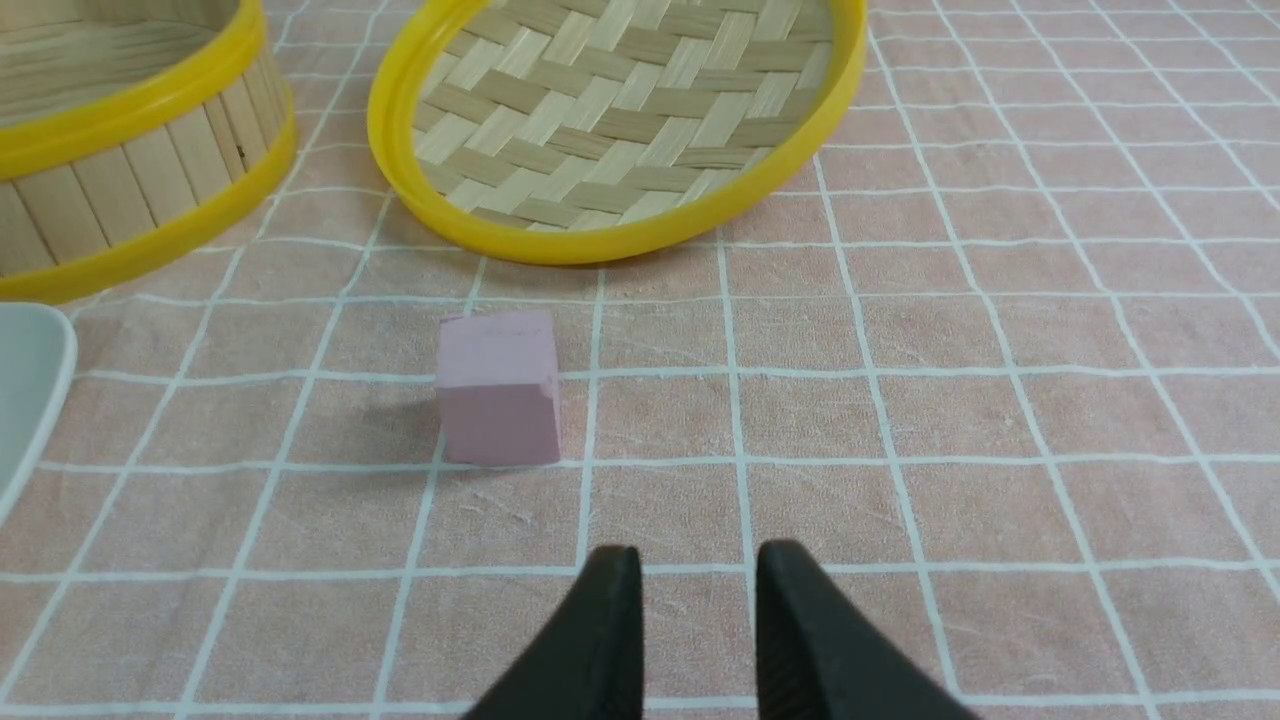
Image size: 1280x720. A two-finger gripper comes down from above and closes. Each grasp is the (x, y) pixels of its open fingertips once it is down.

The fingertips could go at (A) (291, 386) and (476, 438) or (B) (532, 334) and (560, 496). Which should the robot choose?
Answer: B

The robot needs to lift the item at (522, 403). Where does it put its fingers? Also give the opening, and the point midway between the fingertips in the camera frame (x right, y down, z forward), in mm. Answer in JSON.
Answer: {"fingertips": [[415, 418], [592, 405]], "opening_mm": 56, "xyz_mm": [-49, 11, 288]}

